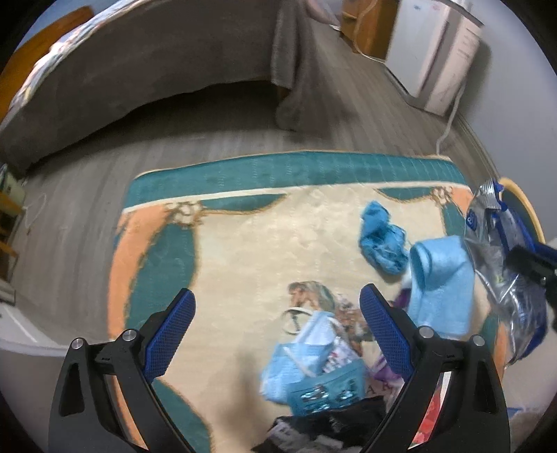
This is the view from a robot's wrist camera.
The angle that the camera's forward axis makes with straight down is 20 deg.
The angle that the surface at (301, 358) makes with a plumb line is 80 deg.
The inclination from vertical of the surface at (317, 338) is 63 deg.
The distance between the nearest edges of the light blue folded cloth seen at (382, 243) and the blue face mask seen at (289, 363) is 0.066m.
